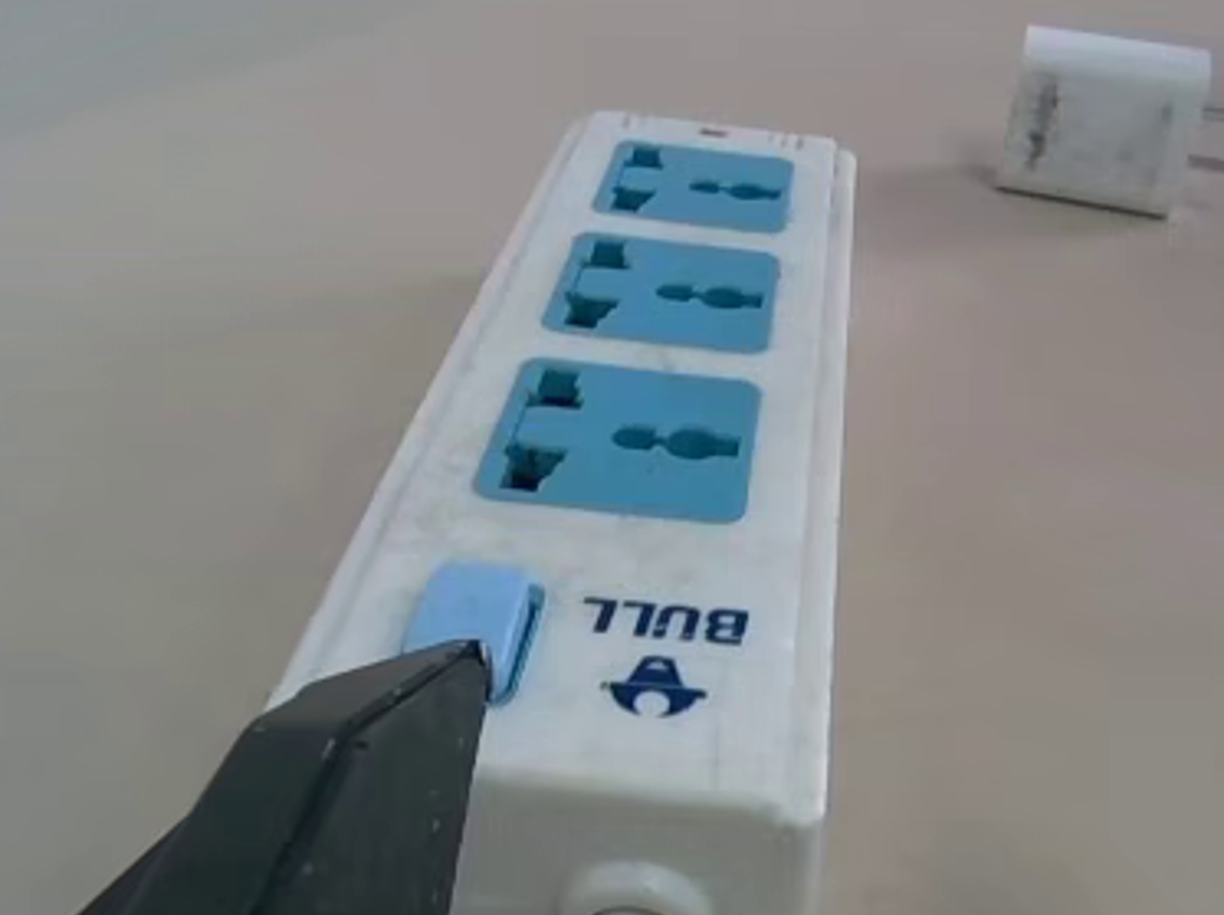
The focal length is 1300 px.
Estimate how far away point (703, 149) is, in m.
0.232
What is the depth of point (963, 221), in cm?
29.8
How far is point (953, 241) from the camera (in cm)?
28.9
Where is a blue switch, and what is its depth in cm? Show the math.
Location: (490, 605)
Endpoints: (421, 602), (531, 646)
Span in pixels = √((531 − 421)² + (646 − 602)²) = 118 px
Physical span ≈ 1.2 cm
Depth = focal length × physical span / span in pixels = 1300 × 1.2 / 118 = 13.2 cm
